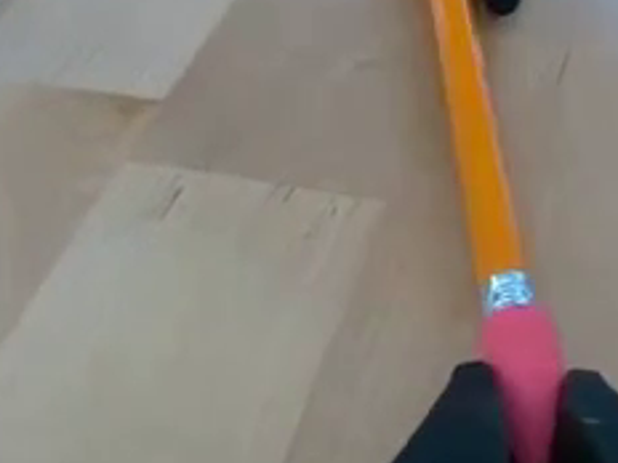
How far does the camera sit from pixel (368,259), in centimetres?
I'd estimate 12.1 cm.
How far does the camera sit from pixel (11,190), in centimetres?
I'd estimate 13.9 cm.
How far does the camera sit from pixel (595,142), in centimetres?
I'd estimate 13.1 cm.
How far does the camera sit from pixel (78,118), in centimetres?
I'd estimate 14.7 cm.
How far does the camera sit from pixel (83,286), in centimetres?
I'd estimate 12.4 cm.
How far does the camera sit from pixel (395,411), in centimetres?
I'd estimate 10.4 cm.
